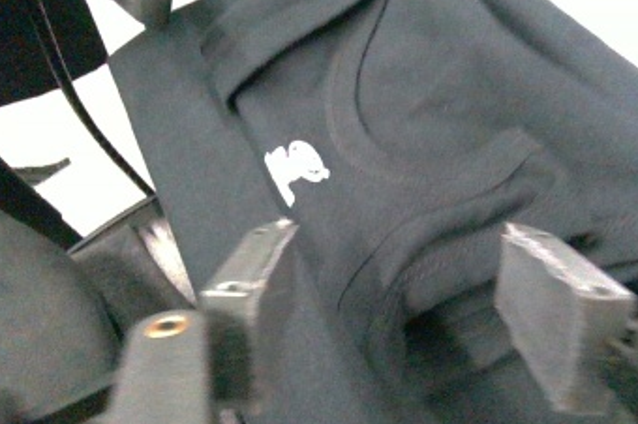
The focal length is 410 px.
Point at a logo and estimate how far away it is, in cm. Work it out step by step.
Location: (295, 167)
Edge pixels: (274, 182), (318, 153)
Apparent size = sqrt((318 - 274)^2 + (182 - 153)^2) = 53 px
True size: about 2.3 cm
Distance from the camera = focal length * true size / apparent size = 410 * 2.3 / 53 = 17.8 cm
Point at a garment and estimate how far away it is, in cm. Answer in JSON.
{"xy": [447, 267], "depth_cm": 12.3}
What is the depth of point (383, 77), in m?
0.193
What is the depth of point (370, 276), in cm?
13.1
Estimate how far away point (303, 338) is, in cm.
15.8
